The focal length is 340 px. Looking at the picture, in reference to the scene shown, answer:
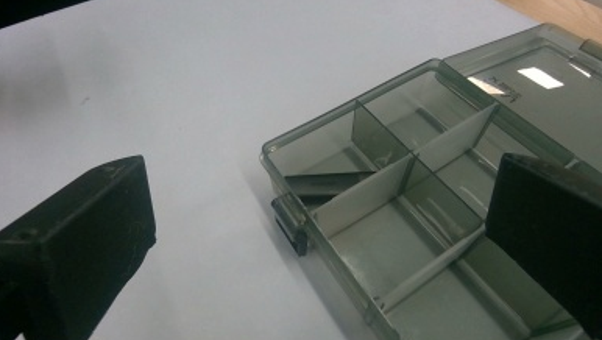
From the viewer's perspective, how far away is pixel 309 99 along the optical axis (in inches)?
10.08

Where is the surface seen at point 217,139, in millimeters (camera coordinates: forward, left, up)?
(238, 59, 21)

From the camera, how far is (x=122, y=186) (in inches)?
2.86

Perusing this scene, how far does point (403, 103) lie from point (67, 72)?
0.28 metres

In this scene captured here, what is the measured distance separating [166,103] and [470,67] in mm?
228

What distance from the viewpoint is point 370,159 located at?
0.22m

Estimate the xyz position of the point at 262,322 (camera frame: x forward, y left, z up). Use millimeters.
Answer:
(170, 19, -77)

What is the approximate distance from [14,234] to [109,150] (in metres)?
0.21

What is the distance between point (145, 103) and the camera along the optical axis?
26.3 centimetres

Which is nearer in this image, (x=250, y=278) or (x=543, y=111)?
(x=250, y=278)

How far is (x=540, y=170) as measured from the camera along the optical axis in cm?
7.6

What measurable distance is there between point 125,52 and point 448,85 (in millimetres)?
271

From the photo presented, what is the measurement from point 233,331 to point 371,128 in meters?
0.13

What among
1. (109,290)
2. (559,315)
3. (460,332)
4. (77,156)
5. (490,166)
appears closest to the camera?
(109,290)

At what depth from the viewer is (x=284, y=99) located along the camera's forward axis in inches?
10.14

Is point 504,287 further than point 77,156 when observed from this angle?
No

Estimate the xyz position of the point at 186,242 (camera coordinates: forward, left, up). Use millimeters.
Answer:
(196, 67, -42)

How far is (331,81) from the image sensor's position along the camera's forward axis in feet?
0.87

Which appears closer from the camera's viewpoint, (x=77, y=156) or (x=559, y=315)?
(x=559, y=315)

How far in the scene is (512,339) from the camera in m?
0.16

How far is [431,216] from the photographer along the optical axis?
0.19 meters

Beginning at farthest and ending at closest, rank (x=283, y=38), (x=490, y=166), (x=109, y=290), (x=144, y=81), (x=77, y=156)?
(x=283, y=38) → (x=144, y=81) → (x=77, y=156) → (x=490, y=166) → (x=109, y=290)

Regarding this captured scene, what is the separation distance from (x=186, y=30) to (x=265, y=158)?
20.7cm
